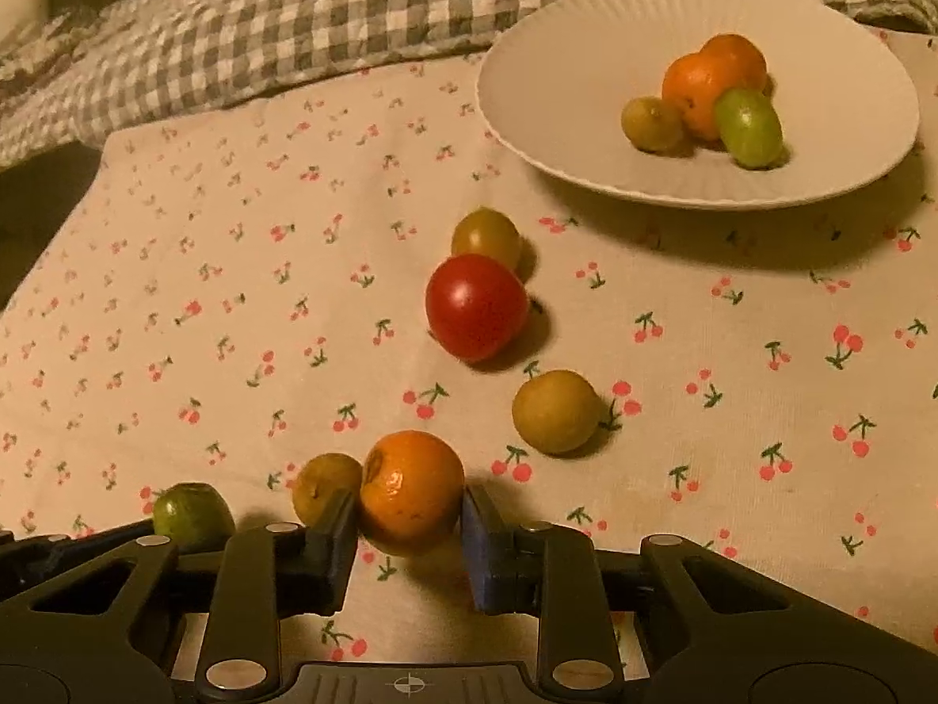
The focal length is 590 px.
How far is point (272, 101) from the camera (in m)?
0.415
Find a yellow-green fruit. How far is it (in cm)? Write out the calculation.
Pixel: (558, 411)
Endpoints: (525, 442), (586, 381)
Size in pixels = sqrt((586 - 525)**2 + (442 - 381)**2) = 86 px
Physical size ~ 2.7 cm
Distance = focal length * physical size / size in pixels = 590 * 2.7 / 86 = 18.5 cm
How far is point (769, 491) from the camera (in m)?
0.152
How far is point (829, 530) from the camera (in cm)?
13.8
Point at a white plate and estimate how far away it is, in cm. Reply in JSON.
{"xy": [558, 78], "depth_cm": 27.2}
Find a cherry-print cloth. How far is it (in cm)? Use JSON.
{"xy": [821, 385], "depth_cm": 16.3}
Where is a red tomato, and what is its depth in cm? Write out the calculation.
Pixel: (474, 300)
Endpoints: (436, 269), (509, 341)
Size in pixels = sqrt((509 - 436)**2 + (341 - 269)**2) = 103 px
Physical size ~ 3.6 cm
Distance = focal length * physical size / size in pixels = 590 * 3.6 / 103 = 20.6 cm
